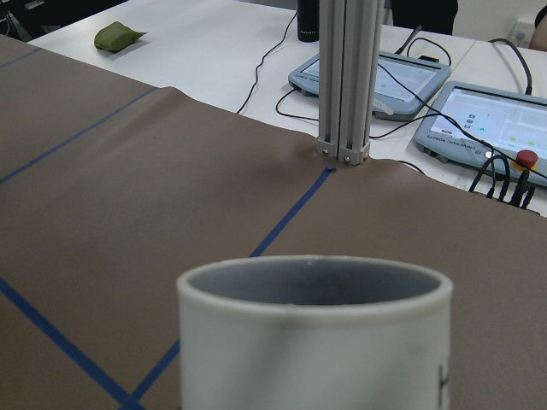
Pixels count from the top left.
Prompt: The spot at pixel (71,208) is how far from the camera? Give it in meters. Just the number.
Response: 0.519

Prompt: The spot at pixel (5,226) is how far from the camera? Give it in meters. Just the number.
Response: 0.505

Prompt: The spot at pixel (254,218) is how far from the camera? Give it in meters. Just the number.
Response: 0.481

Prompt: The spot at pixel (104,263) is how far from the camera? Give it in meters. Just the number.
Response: 0.449

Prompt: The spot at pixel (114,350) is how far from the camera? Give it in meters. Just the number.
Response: 0.372

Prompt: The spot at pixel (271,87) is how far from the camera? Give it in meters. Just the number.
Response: 0.921

